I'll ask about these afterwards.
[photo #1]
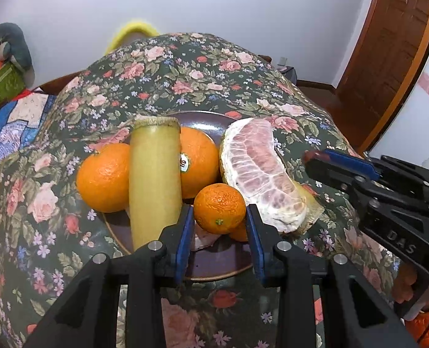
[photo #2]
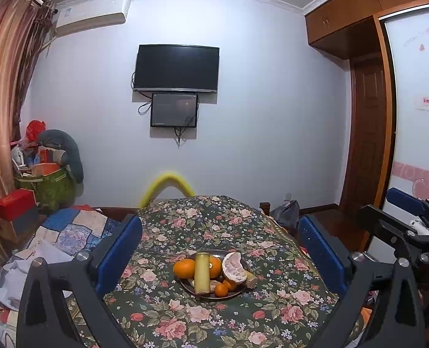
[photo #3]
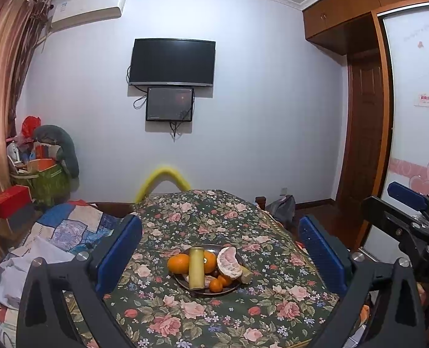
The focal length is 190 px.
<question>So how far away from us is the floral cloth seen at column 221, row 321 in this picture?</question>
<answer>about 30.2 centimetres</answer>
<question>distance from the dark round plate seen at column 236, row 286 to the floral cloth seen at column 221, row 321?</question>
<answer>about 11.1 centimetres</answer>
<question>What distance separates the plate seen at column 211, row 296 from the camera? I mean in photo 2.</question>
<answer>about 39.1 centimetres</answer>
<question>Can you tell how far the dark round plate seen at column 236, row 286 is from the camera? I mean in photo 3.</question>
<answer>about 40.1 centimetres</answer>
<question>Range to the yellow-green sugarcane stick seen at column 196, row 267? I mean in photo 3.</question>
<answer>about 40.1 centimetres</answer>
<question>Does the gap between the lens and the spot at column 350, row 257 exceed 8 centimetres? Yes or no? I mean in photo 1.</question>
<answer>yes</answer>
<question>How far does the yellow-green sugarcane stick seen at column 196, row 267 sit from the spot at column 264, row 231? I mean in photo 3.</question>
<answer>about 38.3 centimetres</answer>
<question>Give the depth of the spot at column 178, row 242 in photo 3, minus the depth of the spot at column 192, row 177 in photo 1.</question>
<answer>51.0 centimetres</answer>
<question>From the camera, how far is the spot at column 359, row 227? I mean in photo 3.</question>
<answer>about 159.1 centimetres</answer>
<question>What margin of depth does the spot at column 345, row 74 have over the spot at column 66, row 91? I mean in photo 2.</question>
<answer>about 46.6 centimetres</answer>
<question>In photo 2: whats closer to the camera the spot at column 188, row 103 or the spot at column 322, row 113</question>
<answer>the spot at column 188, row 103</answer>
